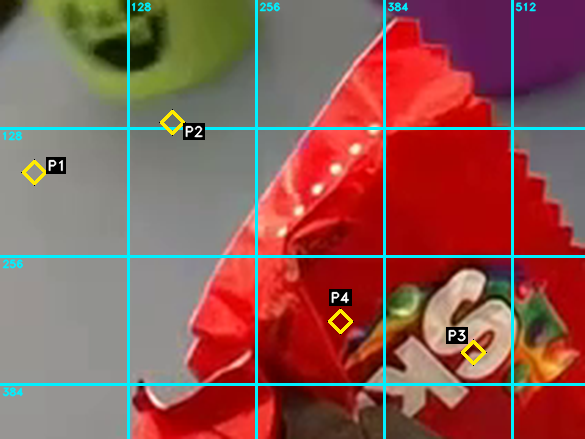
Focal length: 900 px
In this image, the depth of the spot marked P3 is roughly 13 cm.
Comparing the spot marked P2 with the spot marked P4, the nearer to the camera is the spot marked P4.
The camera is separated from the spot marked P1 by 48 cm.
